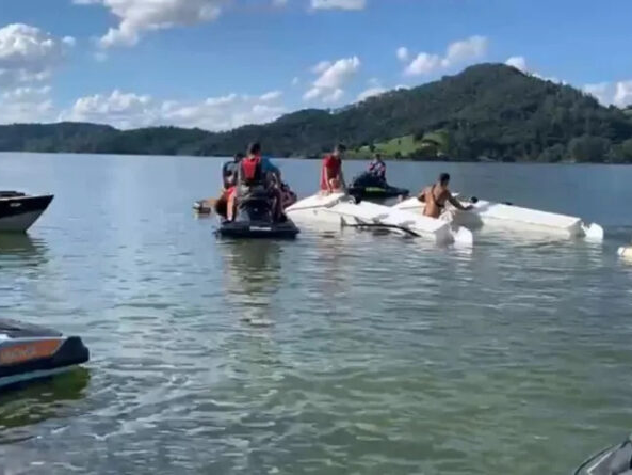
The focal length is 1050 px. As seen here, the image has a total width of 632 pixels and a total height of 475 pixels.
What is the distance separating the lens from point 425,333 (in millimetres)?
11599

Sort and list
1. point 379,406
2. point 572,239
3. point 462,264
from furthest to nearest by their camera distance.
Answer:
point 572,239
point 462,264
point 379,406

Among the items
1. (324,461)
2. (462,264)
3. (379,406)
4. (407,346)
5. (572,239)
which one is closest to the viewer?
(324,461)

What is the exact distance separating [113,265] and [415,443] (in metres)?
11.2

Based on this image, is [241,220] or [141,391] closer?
[141,391]

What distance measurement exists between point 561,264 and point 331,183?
12829 millimetres

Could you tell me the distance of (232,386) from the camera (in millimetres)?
9049

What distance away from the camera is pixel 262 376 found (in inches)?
372

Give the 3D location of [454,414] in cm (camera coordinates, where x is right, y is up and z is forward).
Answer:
(109, -139, 829)

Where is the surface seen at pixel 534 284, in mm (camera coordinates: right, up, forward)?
(3315, -712, 15953)

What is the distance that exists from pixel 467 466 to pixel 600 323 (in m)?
5.81

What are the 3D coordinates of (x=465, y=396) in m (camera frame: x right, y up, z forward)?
(1.25, -1.33, 8.83)

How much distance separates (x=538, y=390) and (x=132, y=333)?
4.53 meters

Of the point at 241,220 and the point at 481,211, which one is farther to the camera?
the point at 481,211

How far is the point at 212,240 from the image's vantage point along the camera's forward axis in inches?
879

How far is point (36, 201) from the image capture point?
22.6 m

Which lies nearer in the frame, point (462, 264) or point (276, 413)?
point (276, 413)

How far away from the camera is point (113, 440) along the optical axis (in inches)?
296

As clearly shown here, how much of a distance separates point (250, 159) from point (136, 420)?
13530mm

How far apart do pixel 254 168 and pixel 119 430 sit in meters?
13.8

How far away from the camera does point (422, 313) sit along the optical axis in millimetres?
12981

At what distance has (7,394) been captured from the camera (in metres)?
8.55

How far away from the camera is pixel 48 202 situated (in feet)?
74.4
